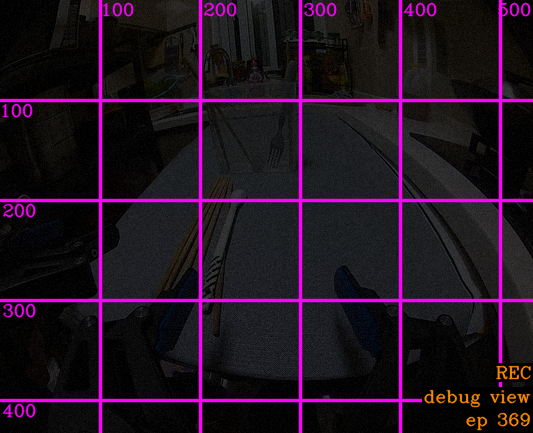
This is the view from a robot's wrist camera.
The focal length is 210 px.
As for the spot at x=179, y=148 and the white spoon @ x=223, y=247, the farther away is the spot at x=179, y=148.
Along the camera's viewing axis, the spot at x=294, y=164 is 0.344 m out.
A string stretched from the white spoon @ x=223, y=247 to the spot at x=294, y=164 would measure 0.208 m.
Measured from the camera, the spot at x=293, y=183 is 0.311 m away.
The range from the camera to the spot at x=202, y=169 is 0.390 m.
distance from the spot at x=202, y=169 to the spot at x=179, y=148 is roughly 0.572 m
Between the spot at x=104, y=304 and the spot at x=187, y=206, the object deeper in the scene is the spot at x=187, y=206.
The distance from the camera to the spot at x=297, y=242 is 0.213 m.
